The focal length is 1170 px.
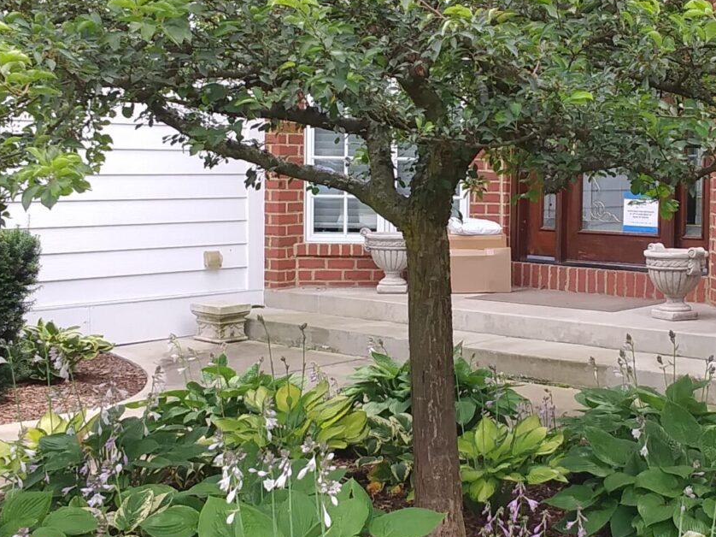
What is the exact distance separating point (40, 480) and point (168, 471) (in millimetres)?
592

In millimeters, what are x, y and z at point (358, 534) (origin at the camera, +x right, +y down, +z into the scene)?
(6, 796, 3567)

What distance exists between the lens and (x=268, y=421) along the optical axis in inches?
209

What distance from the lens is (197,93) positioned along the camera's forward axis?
11.4ft

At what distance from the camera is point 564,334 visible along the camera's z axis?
8.49m

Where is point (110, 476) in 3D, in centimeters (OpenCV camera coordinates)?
(-91, 77, 451)

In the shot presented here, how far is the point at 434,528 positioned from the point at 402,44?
5.19ft

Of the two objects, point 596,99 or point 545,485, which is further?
point 545,485

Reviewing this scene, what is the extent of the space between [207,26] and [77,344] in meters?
6.00

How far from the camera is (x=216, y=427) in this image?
205 inches

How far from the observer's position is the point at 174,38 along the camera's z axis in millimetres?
2966

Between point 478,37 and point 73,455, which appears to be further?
point 73,455

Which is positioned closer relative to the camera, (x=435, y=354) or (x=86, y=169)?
(x=86, y=169)

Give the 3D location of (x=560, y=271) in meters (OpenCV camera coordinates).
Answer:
(1.89, 0.03, 10.83)

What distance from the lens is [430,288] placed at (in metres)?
4.25

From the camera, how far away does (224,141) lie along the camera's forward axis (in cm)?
359

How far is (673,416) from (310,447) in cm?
142

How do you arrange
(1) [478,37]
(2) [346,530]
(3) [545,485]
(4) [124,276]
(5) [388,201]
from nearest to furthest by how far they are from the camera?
(1) [478,37] → (2) [346,530] → (5) [388,201] → (3) [545,485] → (4) [124,276]

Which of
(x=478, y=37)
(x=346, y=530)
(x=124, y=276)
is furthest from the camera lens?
(x=124, y=276)

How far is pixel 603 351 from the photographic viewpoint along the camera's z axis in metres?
8.07

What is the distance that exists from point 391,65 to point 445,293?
1.25 metres

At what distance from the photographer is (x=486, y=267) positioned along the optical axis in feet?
34.5

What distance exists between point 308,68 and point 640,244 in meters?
8.00
